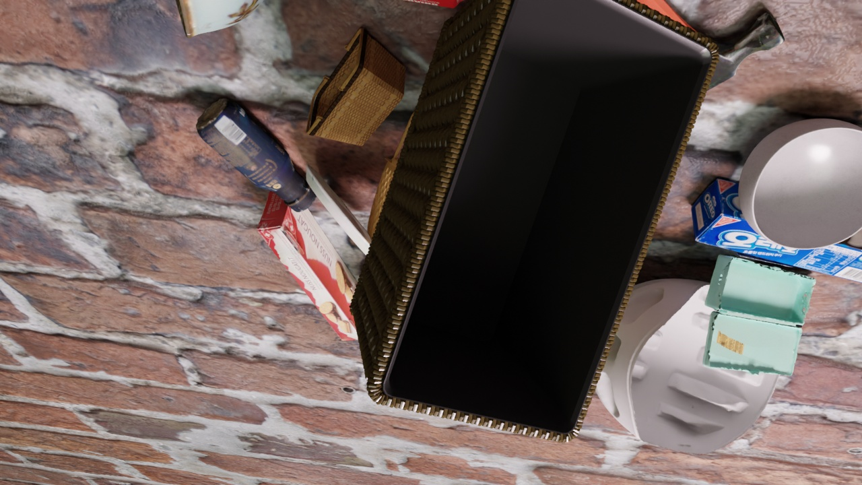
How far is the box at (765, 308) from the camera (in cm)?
76.1
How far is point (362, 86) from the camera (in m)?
0.608
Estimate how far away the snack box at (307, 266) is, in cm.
88.2
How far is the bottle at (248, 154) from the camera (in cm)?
73.2
